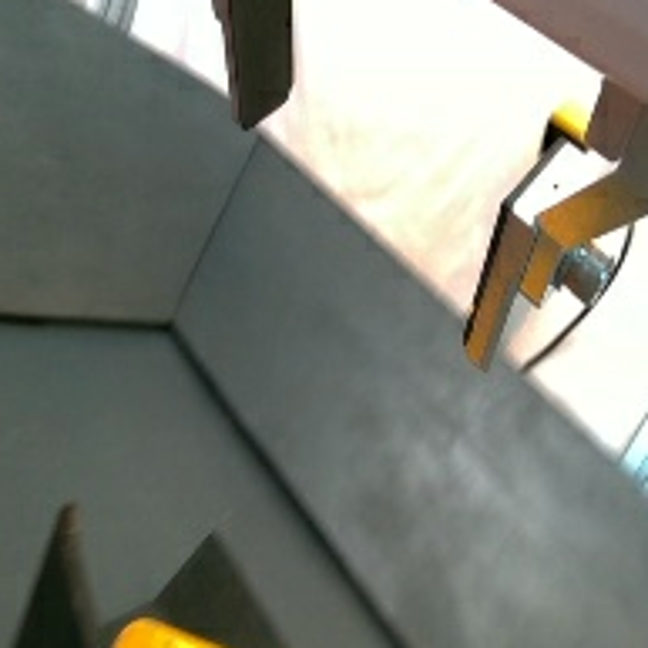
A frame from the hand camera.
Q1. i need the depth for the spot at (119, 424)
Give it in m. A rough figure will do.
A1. 0.37

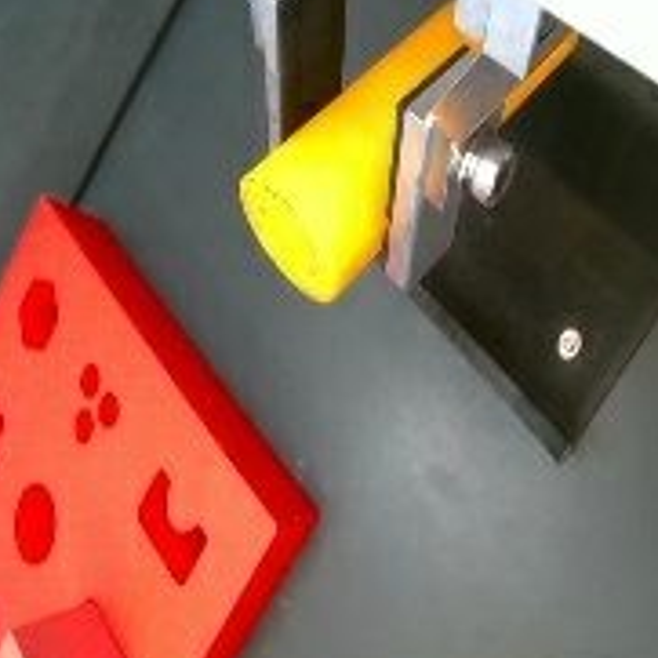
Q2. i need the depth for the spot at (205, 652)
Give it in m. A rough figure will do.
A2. 0.28

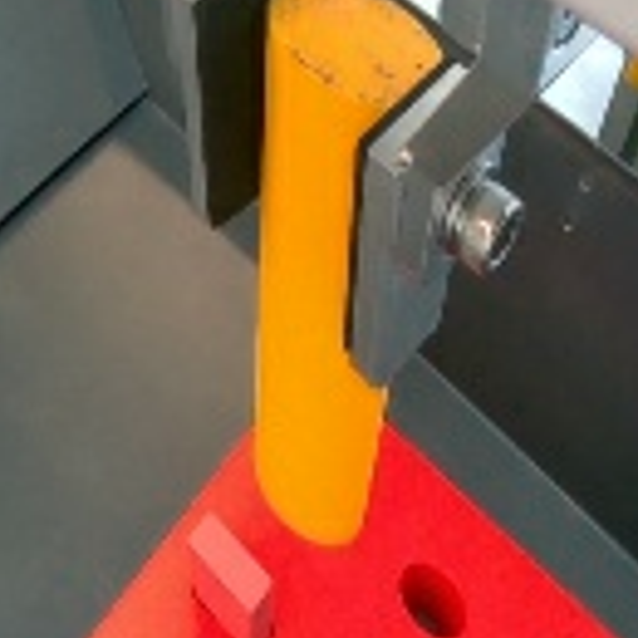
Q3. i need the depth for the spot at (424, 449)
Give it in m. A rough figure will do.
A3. 0.48

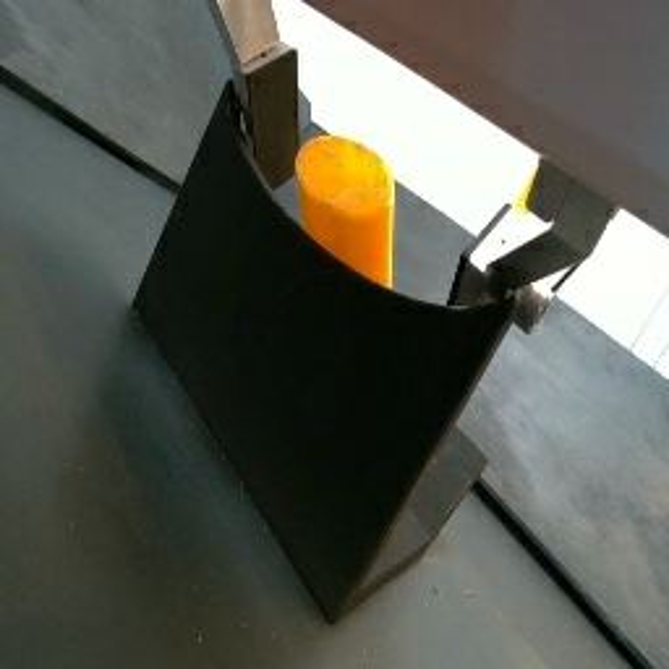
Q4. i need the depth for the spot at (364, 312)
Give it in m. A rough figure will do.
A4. 0.11

